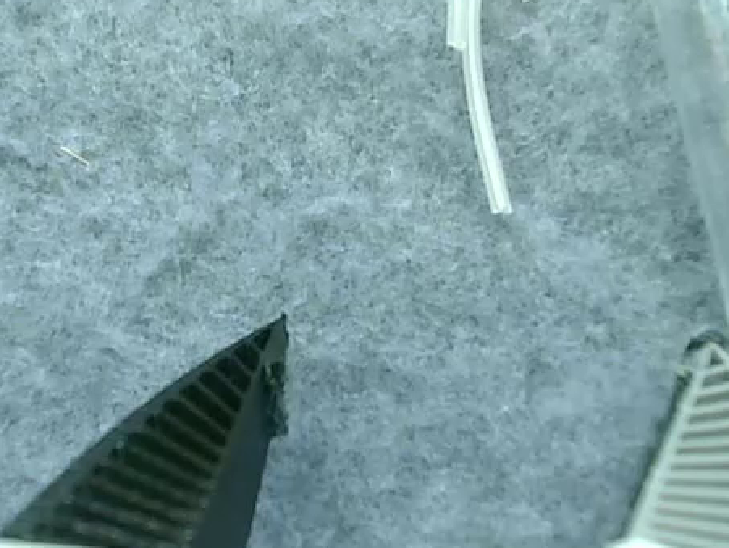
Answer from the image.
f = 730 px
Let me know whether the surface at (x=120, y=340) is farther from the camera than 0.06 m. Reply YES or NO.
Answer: YES
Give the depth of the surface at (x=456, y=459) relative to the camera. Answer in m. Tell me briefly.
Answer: Looking through the camera, the surface at (x=456, y=459) is about 0.135 m away.
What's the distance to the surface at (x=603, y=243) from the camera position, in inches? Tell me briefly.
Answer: Relative to the camera, the surface at (x=603, y=243) sits at a depth of 5.3 in.
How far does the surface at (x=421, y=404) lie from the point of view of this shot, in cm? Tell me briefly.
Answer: The estimated depth of the surface at (x=421, y=404) from the camera is 13.5 cm.
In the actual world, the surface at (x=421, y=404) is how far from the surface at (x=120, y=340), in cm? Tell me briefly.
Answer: The surface at (x=421, y=404) and the surface at (x=120, y=340) sit about 5.8 cm from each other.
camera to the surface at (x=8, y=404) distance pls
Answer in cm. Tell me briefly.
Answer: From where the picture was taken, the surface at (x=8, y=404) is about 13.7 cm away.
